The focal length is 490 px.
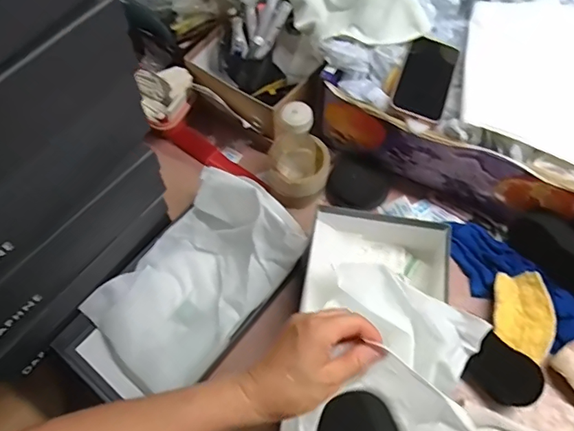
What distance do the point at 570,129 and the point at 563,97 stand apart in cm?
4.7

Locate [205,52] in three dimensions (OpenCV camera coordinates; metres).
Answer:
(-0.139, -0.276, 0.809)

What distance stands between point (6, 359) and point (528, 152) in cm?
70.0

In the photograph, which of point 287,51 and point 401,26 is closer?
point 401,26

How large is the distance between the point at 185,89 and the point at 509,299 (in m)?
0.571

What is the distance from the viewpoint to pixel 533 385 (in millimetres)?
608

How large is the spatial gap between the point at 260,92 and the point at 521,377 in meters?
0.570

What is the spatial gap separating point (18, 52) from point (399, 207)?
1.814 ft

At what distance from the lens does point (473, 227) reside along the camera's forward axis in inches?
28.72

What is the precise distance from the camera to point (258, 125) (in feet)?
2.552

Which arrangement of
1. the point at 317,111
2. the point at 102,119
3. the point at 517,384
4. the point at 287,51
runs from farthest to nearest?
the point at 287,51
the point at 317,111
the point at 517,384
the point at 102,119

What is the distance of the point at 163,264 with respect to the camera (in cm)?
70.5

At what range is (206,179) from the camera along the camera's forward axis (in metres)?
0.711

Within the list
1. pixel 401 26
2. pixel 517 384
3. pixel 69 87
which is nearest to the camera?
pixel 69 87

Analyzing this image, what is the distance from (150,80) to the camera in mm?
763

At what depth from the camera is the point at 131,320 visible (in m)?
0.658

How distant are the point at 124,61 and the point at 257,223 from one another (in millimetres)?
266

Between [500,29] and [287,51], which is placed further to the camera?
[287,51]

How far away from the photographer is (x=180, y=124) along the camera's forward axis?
0.825m

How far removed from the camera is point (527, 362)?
61.6cm

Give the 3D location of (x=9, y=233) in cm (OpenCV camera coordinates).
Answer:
(-28.4, 1.9, 48.7)

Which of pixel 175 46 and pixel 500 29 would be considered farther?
pixel 175 46

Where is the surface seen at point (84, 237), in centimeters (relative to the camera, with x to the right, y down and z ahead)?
(-24.6, 2.6, 58.2)
